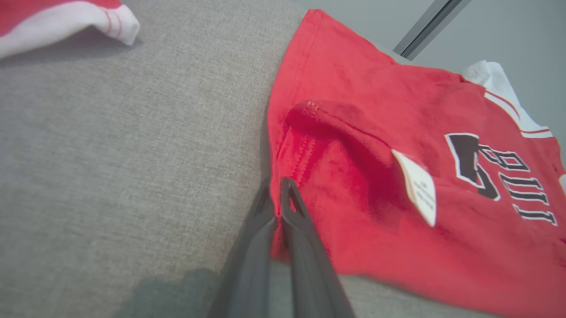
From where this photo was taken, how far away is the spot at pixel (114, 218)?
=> 80 millimetres
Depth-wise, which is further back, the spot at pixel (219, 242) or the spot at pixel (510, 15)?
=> The spot at pixel (510, 15)
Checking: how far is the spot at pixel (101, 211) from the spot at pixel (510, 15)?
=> 779 millimetres
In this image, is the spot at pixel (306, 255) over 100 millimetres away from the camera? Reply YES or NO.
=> NO
